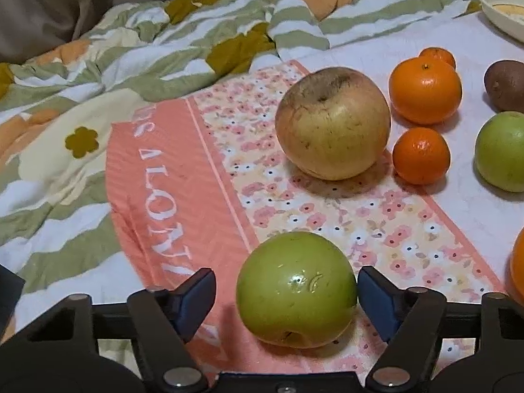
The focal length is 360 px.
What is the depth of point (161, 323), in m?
0.084
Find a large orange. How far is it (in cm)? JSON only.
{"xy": [424, 85], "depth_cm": 23.3}
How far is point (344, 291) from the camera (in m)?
0.138
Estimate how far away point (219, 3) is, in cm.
98.2
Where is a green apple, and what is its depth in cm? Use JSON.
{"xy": [297, 284], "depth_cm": 13.5}
